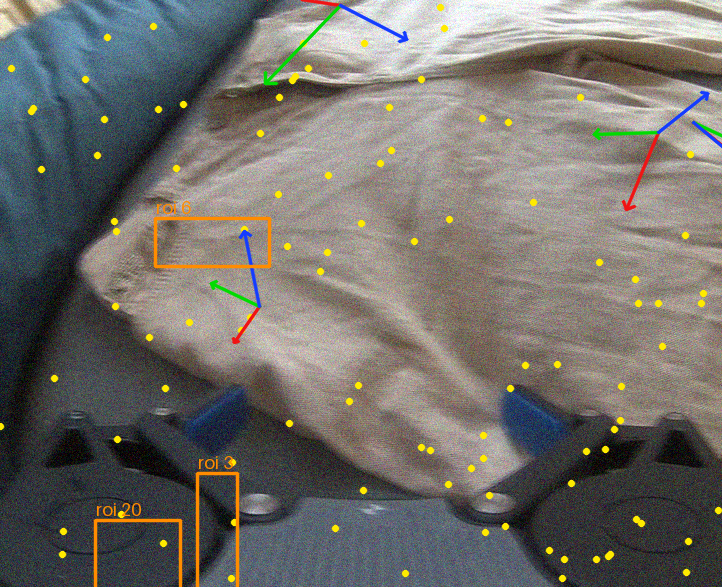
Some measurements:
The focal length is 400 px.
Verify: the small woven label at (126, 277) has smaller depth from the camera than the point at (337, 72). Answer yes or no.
Yes.
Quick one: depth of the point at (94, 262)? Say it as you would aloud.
Two hundred forty-two millimetres.
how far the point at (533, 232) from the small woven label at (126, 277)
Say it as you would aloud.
Two hundred thirty-eight millimetres.
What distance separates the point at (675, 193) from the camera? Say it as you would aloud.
One hundred thirty-nine millimetres.
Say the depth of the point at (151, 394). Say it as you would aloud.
One hundred ninety-one millimetres.
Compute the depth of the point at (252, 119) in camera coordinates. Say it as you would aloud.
Two hundred eighty-four millimetres.
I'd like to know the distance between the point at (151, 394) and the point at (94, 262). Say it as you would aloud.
One hundred twenty-two millimetres.
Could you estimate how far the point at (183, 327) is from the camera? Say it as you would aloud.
One hundred eighty-nine millimetres.
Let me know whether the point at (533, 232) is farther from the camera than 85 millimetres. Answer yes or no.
Yes.
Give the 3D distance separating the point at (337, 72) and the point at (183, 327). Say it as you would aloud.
Two hundred twenty millimetres.
